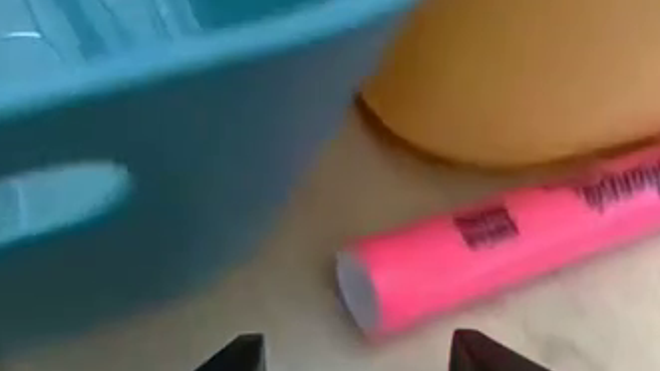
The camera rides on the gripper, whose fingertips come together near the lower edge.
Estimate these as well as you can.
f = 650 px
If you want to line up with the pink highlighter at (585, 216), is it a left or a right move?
Right.

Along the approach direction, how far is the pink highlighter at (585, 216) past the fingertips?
Approximately 2.4 cm.

